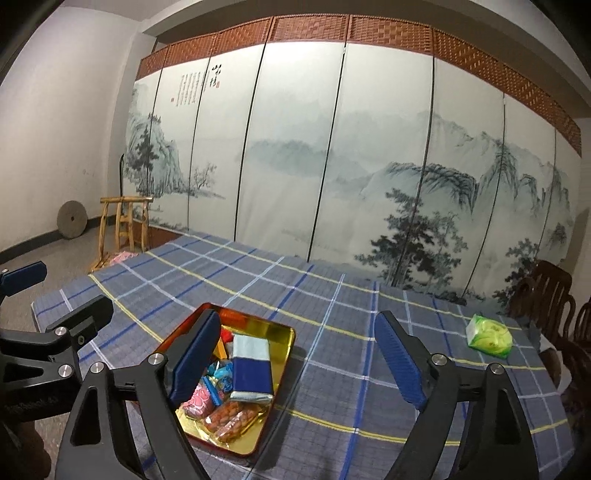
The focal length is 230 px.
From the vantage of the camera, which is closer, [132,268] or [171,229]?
[132,268]

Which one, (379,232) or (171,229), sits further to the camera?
(171,229)

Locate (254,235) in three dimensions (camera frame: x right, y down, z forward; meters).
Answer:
(-0.255, -0.093, 1.371)

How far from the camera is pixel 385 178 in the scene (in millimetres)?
1028

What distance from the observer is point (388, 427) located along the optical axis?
235 millimetres

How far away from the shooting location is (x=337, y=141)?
41.70 inches

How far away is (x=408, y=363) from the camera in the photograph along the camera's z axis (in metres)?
0.075

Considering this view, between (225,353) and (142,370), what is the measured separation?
0.281 m

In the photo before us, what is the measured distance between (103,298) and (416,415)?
16.15 inches

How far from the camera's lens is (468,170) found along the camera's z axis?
0.873m

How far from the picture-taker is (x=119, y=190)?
7.566ft

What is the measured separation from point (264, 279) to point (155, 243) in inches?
64.43

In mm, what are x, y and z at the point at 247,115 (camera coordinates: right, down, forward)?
(-291, -803, 1163)

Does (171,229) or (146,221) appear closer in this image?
(146,221)

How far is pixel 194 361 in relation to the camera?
0.256ft

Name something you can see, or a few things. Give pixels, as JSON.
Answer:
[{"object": "green packet", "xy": [488, 335]}]

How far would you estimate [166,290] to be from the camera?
464 mm

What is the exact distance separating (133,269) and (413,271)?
1.237m
